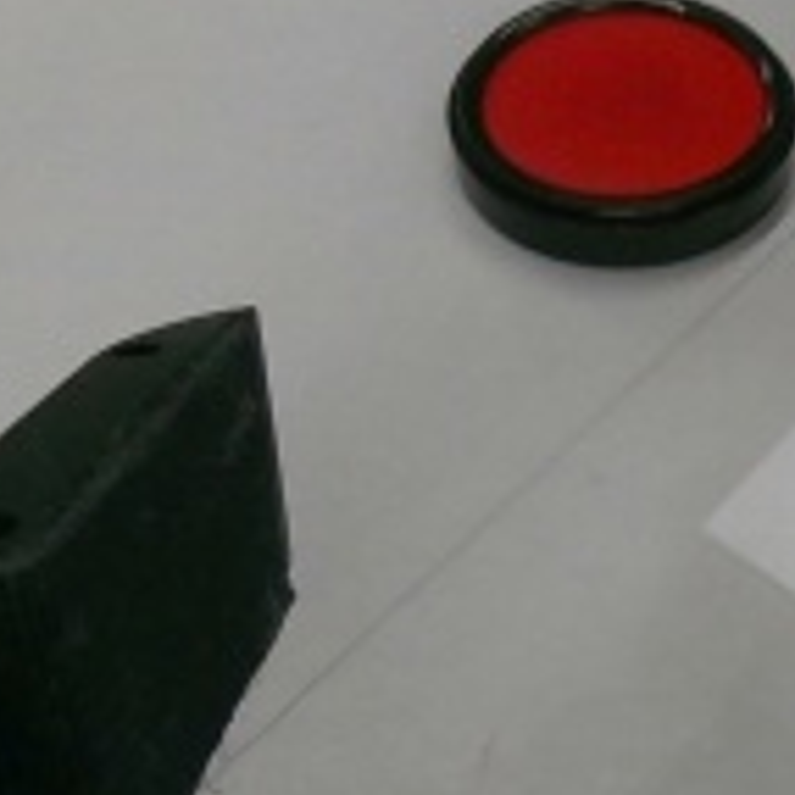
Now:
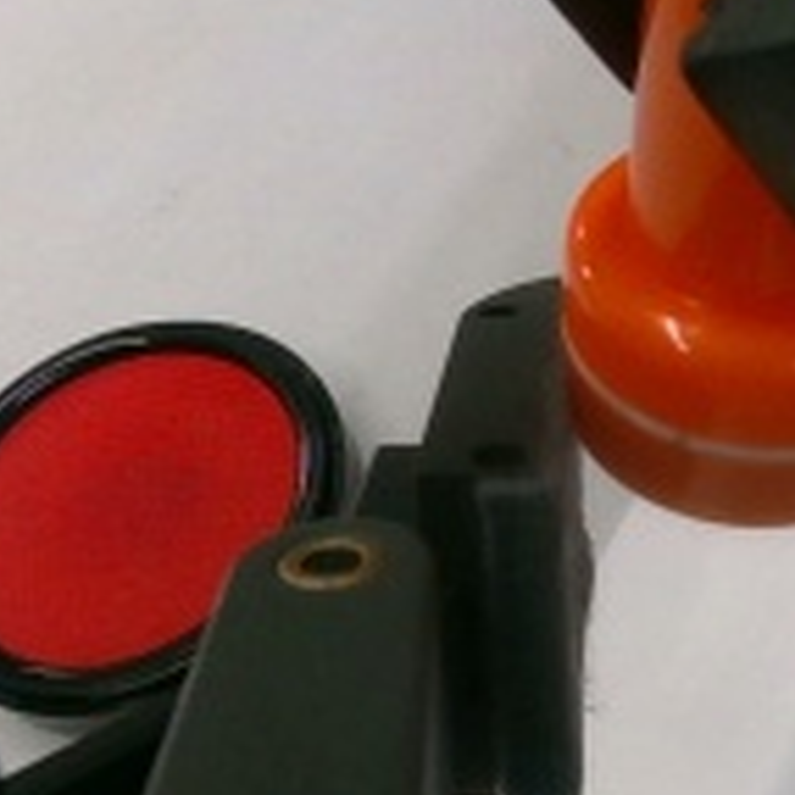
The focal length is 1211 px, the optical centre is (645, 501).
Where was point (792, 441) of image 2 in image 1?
moved
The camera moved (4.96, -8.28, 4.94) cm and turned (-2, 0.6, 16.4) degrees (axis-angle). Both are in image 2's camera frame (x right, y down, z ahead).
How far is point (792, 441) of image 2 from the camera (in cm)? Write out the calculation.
Same point in image 1: it moved, so can't triangulate
Estimated depth ≈ 7.4 cm
